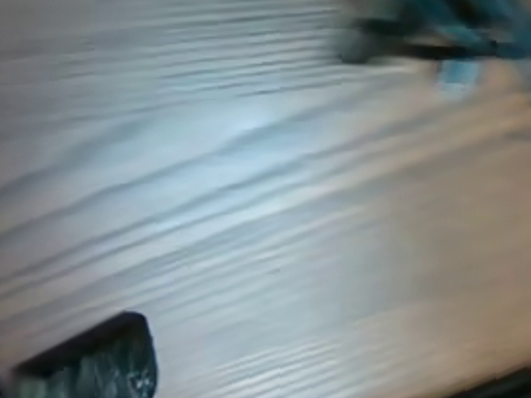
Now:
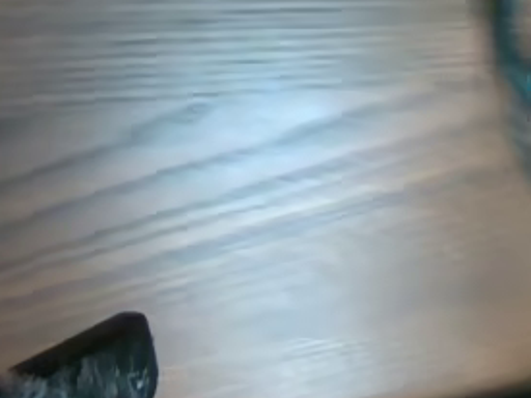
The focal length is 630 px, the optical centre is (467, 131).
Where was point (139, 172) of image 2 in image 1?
[80, 194]
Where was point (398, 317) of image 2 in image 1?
[362, 320]
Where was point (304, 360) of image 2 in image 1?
[271, 372]
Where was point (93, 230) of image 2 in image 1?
[42, 256]
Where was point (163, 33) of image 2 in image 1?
[94, 52]
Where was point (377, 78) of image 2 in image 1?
[311, 81]
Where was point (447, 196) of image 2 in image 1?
[394, 192]
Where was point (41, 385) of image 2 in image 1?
on the gripper
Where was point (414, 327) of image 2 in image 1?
[378, 328]
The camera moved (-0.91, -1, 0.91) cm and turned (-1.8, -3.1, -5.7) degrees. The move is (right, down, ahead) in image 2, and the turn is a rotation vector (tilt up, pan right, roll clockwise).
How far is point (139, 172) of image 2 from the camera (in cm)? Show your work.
In image 1: (80, 194)
Lens distortion: small
Corrected for the turn = (80, 194) rotated by (1.8, 3.1, 5.7) degrees = (123, 137)
Parallax in y = 137 - 172 = -35 px
Pixels from centre = 137 - 131 = 6 px
Depth = (focal length * move down - pixels from centre * move ahead) / parallax = (630 * (-1) - 6 * 0.91) / (-35) = (-630 - 5.46) / (-35) = -635.46 / (-35) = 18.2 cm
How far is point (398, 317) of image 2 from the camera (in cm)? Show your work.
In image 1: (362, 320)
Lens distortion: small
Corrected for the turn = (362, 320) rotated by (1.8, 3.1, 5.7) degrees = (381, 288)
Parallax in y = 288 - 317 = -29 px
Pixels from centre = 288 - 131 = 157 px
Depth = (focal length * move down - pixels from centre * move ahead) / parallax = (630 * (-1) - 157 * 0.91) / (-29) = (-630 - 142.87) / (-29) = -772.87 / (-29) = 26.7 cm
